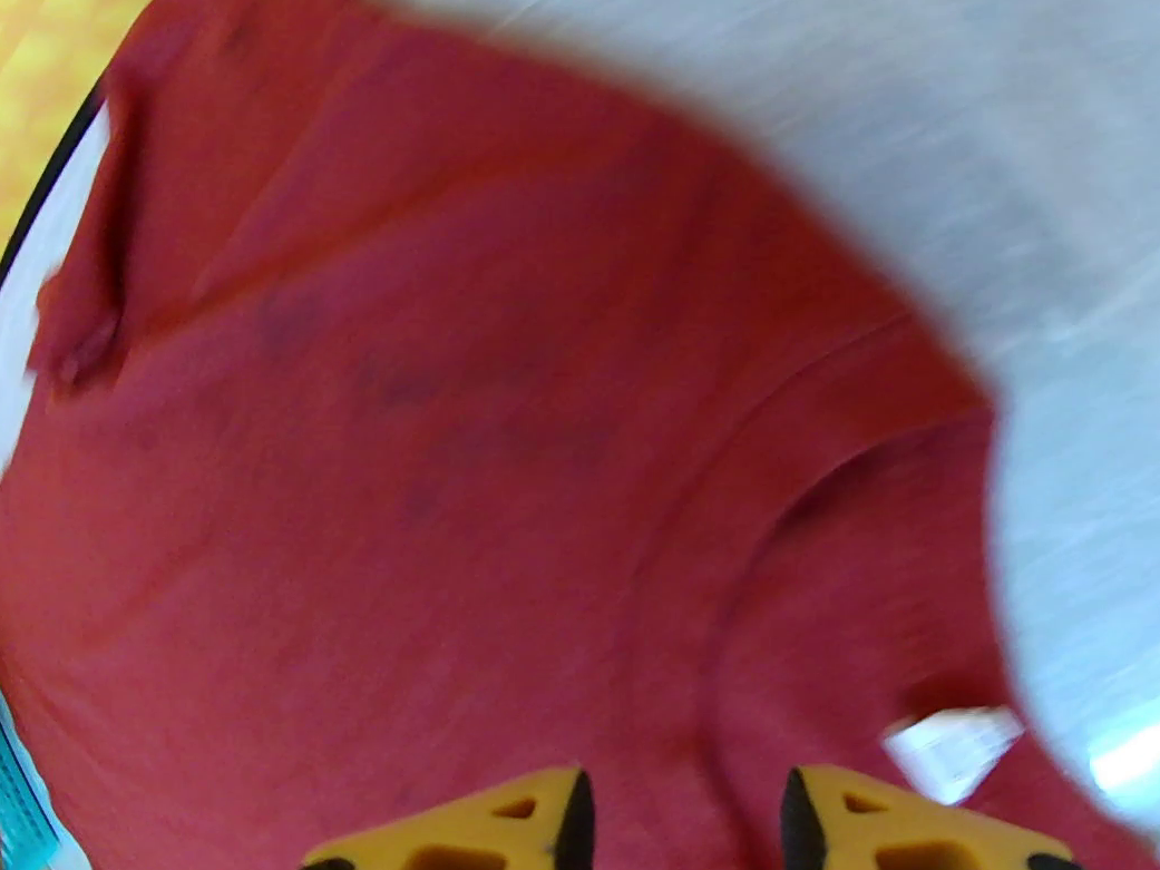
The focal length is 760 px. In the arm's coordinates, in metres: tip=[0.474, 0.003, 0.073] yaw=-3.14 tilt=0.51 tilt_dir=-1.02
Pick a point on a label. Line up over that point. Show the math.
Label: at (951, 749)
Spot straight below the gripper: (767, 611)
Error right in the image ≈ 0.044 m
Error up in the image ≈ -0.032 m
Image right, in the arm's axes = (cos(yaw), sin(yaw)) = (cos(-3.14), sin(-3.14)) = (-1.000, -0.002)
Image up, in the arm's axes = (-sin(yaw), cos(yaw)) = (0.002, -1.000)
Move = error right · image right + error up · image up = 0.044 · (-1.000, -0.002) + (-0.032) · (0.002, -1.000) = (-0.044, 0.032) m
Target = tip + move = (0.474, 0.003) + (-0.044, 0.032) = (0.430, 0.035) m
Distance to move = √((-0.044)² + 0.032²) = 0.054 m
Lined up already (within 0.02 m)? 0.054 ≥ 0.02, so no
